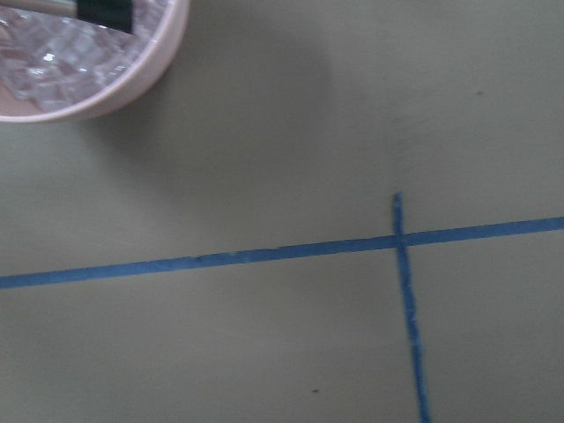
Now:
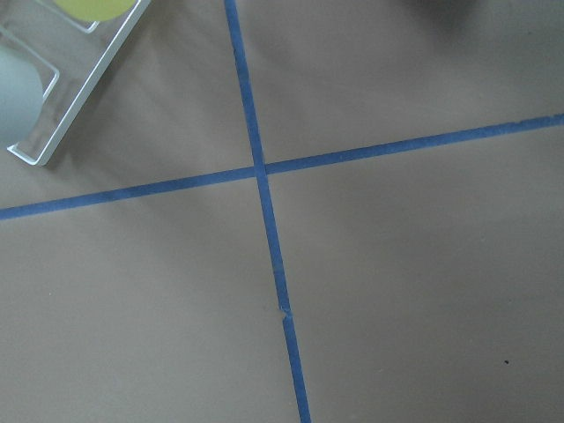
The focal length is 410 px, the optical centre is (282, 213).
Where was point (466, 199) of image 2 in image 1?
[200, 356]
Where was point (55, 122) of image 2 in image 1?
out of view
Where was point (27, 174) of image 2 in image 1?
out of view
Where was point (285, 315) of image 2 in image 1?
out of view
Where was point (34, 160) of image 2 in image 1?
out of view
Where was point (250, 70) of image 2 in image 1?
out of view
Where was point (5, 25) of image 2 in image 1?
out of view
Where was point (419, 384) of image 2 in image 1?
out of view
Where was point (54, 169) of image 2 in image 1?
out of view
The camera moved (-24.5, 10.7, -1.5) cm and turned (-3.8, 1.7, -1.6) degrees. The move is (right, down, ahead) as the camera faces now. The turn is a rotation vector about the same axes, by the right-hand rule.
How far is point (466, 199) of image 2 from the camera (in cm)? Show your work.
Match in image 1: (200, 356)
Lens distortion: small
Corrected for the turn = (200, 356) rotated by (3.8, -1.7, 1.6) degrees = (186, 325)
Disparity in x = 186 - 466 = -280 px
Pixels from centre = 186 - 282 = -96 px
Depth = (focal length * move right - pixels from centre * move ahead) / disparity = (410 * (-24.5) - (-96) * (-1.5)) / (-280) = (-10045 - 144) / (-280) = -10189 / (-280) = 36.4 cm
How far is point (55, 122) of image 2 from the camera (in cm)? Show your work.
Match in image 1: out of view, so can't triangulate
Depth: about 35.6 cm
